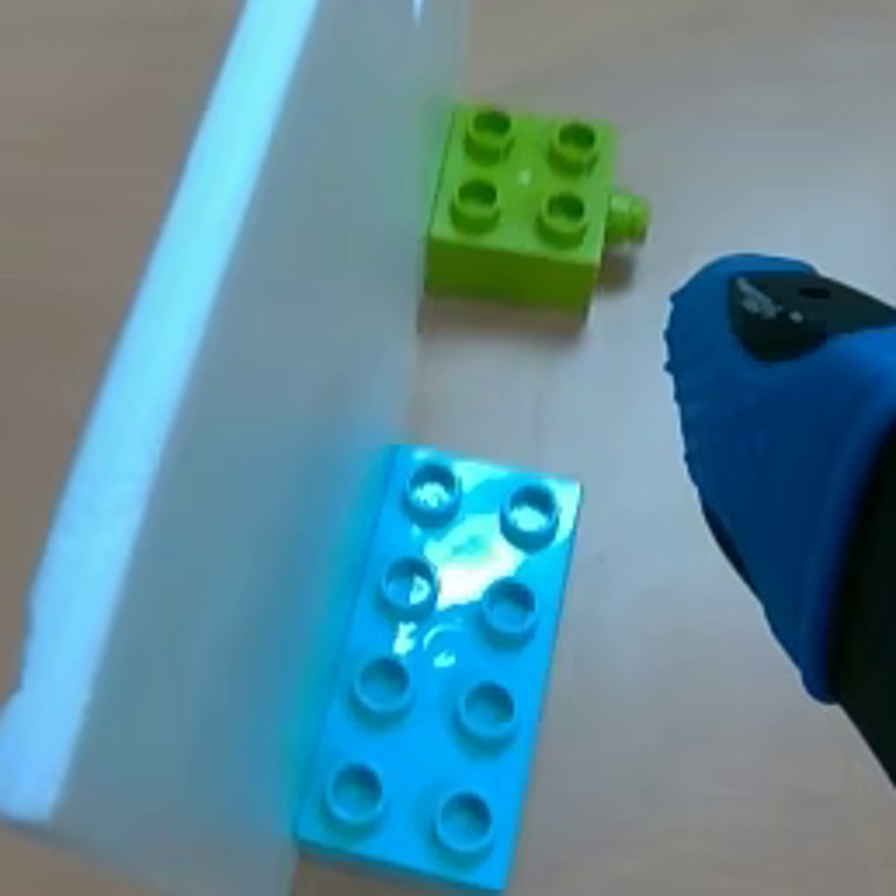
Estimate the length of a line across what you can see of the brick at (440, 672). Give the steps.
Physical size: about 6.3 cm
Opposite edges: (397, 869), (487, 462)
Size in the image = sqrt((487 - 397)^2 + (869 - 462)^2) = 417 px
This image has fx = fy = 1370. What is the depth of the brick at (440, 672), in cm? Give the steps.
Distance = focal length * physical size / size in the image = 1370 * 6.3 / 417 = 20.7 cm
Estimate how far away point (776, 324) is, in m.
0.107
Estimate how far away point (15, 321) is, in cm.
27.1
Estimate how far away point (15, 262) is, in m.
0.278
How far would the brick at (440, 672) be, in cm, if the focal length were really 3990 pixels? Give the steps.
Distance = focal length * physical size / size in the image = 3990 * 6.3 / 417 = 60.3 cm
